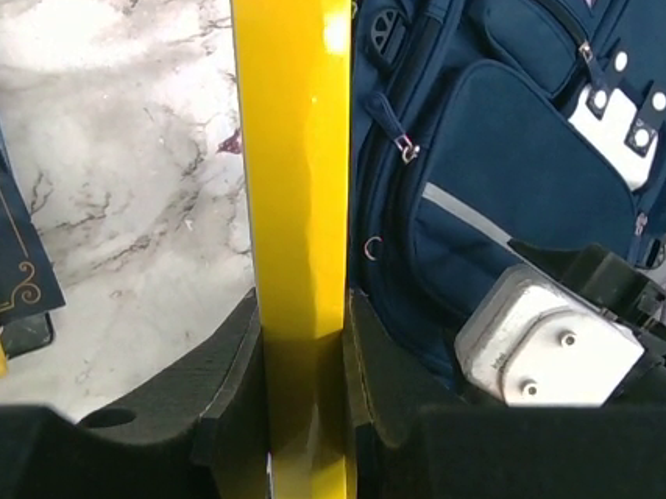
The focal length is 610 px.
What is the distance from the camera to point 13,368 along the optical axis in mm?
285

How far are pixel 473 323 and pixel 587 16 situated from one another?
0.295 meters

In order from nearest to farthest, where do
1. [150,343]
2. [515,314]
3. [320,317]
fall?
1. [320,317]
2. [515,314]
3. [150,343]

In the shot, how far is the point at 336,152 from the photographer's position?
9.1 centimetres

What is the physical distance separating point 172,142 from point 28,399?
14.2cm

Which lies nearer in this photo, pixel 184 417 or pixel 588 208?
pixel 184 417

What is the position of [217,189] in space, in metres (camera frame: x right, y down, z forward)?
(-0.063, -0.033, 0.332)

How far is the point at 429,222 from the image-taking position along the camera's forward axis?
0.349 meters

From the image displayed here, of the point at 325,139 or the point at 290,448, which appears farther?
the point at 290,448

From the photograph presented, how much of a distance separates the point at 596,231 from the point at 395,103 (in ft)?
0.683

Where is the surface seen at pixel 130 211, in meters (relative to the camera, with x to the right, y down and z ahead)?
(-0.101, -0.019, 0.304)

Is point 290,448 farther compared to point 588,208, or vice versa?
point 588,208

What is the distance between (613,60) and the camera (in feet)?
1.454

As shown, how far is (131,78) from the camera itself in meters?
0.291

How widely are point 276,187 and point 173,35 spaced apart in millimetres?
239

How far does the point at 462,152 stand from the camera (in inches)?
14.13

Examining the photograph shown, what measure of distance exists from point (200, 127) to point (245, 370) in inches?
9.59

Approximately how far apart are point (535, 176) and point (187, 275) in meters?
0.234

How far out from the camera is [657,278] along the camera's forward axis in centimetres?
70.0

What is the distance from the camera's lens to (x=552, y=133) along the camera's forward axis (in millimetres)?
409

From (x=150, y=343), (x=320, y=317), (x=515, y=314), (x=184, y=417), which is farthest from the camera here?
(x=150, y=343)

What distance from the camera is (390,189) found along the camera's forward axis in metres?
0.349

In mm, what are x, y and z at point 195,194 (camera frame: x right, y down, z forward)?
(-73, -30, 325)
